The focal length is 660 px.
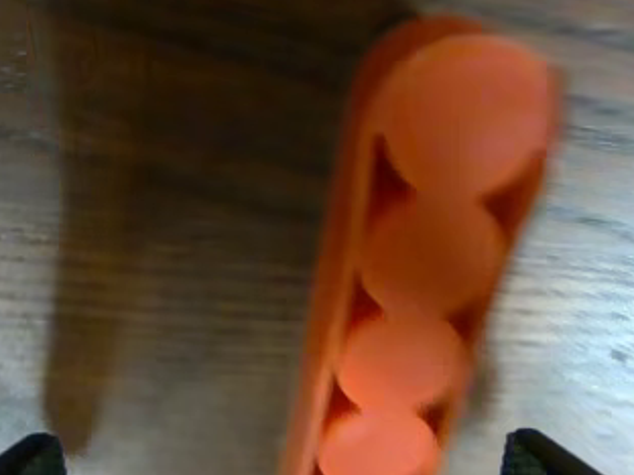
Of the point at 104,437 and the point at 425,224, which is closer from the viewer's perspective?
the point at 425,224

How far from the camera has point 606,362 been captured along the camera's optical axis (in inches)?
3.77

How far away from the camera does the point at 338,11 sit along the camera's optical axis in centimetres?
6.7

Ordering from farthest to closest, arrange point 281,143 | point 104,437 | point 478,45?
point 104,437
point 281,143
point 478,45

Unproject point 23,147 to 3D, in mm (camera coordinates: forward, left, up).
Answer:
(71, 32, 10)

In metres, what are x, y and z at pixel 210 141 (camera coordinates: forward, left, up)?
(0.073, 0.012, 0.011)

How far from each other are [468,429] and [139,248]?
2.20 inches

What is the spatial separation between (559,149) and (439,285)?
0.028 metres

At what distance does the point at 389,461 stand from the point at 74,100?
5.1cm

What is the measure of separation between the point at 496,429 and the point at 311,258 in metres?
0.042

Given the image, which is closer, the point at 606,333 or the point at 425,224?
the point at 425,224

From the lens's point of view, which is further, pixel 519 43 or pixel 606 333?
pixel 606 333

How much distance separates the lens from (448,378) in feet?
0.216

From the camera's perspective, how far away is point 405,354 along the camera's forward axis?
0.212 ft

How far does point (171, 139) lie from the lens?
0.072 metres

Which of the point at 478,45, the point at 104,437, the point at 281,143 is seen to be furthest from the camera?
the point at 104,437

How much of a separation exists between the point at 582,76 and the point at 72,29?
54 mm

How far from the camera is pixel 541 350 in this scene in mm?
93

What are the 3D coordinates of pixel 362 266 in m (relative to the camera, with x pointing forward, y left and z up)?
(0.060, -0.004, -0.003)

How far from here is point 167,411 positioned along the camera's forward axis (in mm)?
93

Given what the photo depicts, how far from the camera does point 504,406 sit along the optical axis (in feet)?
0.323

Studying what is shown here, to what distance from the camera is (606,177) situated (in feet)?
0.262
